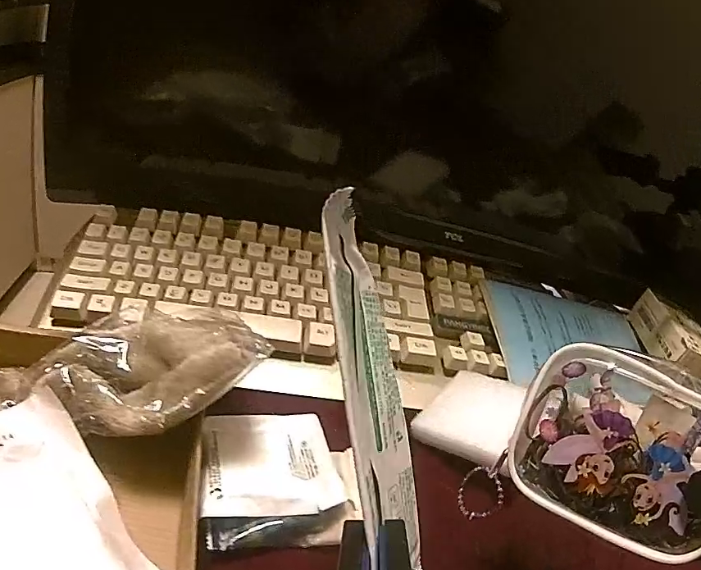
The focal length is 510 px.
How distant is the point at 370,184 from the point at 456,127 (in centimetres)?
8.4

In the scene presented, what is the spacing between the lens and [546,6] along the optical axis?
0.325 metres

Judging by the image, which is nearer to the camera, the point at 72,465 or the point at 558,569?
the point at 72,465

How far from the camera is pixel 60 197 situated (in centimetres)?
38.9

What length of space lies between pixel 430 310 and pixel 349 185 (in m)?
0.123

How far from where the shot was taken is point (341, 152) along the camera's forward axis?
39.5 cm

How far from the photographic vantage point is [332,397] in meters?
0.332

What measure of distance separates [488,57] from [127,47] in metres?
0.268

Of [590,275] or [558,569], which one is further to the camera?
[590,275]

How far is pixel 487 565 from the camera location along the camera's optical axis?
240 millimetres

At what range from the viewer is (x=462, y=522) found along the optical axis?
0.864 feet

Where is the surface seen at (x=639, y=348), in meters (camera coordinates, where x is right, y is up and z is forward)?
(0.286, -0.051, 0.438)

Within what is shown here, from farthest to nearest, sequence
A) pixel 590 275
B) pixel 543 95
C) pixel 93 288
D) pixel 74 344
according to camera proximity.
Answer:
pixel 590 275, pixel 543 95, pixel 93 288, pixel 74 344

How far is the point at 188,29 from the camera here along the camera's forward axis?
32.7 centimetres

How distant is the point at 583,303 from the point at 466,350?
160mm

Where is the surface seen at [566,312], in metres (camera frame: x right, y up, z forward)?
(0.197, -0.019, 0.433)

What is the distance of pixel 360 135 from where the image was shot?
388mm

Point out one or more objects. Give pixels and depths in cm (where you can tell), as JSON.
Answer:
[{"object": "clear bag", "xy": [130, 376]}, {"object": "pouch", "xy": [630, 466], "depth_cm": 16.4}, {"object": "keyboard", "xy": [212, 277], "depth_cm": 36.4}]
